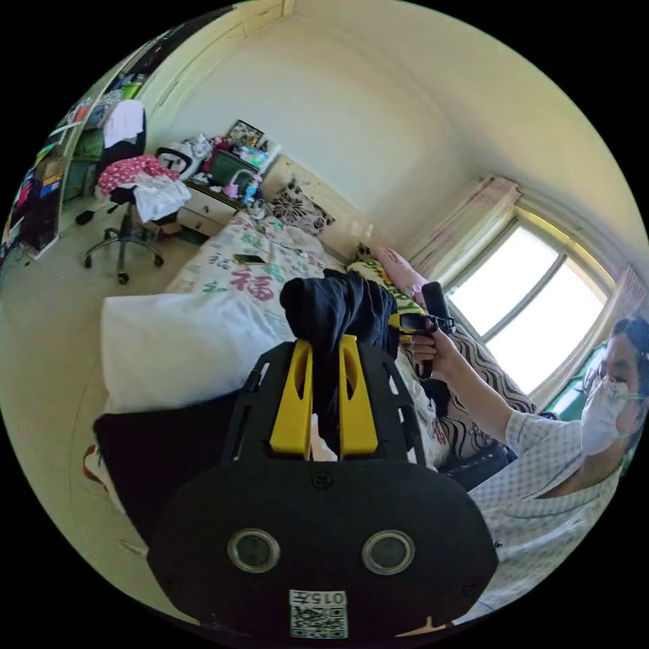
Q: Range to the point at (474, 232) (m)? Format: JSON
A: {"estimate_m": 1.585}
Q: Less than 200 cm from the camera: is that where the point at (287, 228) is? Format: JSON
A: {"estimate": true}
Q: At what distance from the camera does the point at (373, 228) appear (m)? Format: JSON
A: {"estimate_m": 2.170}
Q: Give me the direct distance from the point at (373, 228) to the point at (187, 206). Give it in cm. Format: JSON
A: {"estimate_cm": 208.8}
